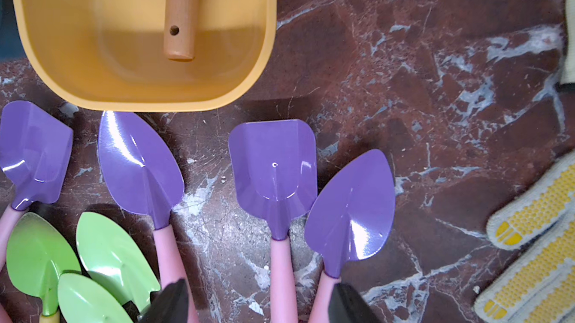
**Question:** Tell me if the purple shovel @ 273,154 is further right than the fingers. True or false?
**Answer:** true

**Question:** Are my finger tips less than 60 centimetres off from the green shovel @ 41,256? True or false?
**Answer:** true

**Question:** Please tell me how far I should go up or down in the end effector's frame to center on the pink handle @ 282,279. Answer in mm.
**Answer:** down: 135 millimetres

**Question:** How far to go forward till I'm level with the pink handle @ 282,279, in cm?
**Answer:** 11.0 centimetres

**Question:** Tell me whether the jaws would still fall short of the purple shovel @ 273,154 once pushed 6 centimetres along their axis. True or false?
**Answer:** true

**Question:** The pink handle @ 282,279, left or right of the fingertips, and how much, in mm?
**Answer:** right: 20 millimetres

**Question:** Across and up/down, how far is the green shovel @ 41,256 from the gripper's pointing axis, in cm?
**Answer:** left: 21.8 centimetres / down: 14.7 centimetres

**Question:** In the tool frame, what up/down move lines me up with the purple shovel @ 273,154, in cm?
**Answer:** down: 3.4 centimetres

